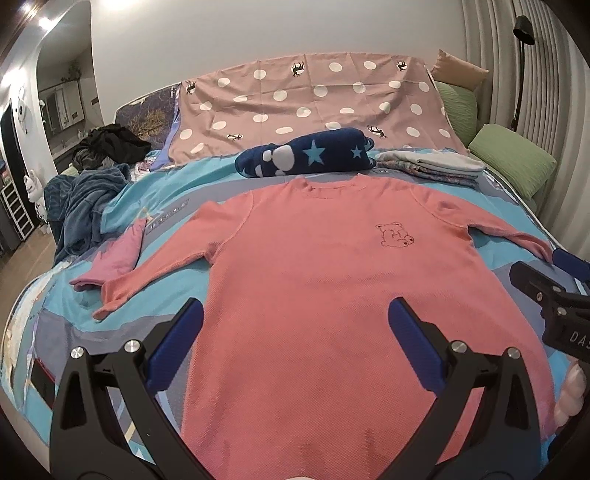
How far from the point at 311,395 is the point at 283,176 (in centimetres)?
45.4

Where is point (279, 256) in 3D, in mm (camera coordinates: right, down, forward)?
(-20, 28, 284)

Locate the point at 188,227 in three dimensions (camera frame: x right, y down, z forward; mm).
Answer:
(-195, -13, 380)

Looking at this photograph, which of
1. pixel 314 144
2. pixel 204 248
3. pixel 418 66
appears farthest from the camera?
pixel 418 66

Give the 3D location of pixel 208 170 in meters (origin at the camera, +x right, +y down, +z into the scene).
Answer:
(-0.278, -0.203, 0.666)

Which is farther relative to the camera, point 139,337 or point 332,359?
point 139,337

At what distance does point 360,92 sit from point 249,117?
0.57 m

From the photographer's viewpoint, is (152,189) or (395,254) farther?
(152,189)

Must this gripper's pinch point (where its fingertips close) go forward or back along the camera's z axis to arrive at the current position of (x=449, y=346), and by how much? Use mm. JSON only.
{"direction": "back", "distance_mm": 68}

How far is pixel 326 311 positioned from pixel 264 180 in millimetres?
368

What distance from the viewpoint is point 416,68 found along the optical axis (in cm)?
90.2

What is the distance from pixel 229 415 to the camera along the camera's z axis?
5.35 inches

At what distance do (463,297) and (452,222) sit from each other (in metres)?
0.14

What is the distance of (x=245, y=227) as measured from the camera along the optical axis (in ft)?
1.11

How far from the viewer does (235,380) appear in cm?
16.2

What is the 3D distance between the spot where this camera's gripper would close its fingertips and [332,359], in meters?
0.09

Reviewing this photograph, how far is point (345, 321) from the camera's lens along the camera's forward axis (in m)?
0.20

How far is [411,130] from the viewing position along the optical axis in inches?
34.51

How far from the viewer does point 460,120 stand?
0.94 metres

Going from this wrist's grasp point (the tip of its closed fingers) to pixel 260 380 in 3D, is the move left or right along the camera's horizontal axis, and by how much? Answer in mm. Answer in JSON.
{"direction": "left", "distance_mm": 30}

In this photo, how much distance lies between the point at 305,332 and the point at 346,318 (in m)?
0.04

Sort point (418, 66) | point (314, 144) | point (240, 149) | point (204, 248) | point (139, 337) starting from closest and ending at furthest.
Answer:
point (139, 337) < point (204, 248) < point (314, 144) < point (240, 149) < point (418, 66)

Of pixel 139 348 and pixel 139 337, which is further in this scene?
pixel 139 337

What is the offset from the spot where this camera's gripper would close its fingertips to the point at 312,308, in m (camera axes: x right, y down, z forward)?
(0.017, 0.040, 0.089)

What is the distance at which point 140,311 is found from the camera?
0.833 ft

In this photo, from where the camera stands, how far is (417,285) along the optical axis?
22.7cm

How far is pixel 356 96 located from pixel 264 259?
3.386 ft
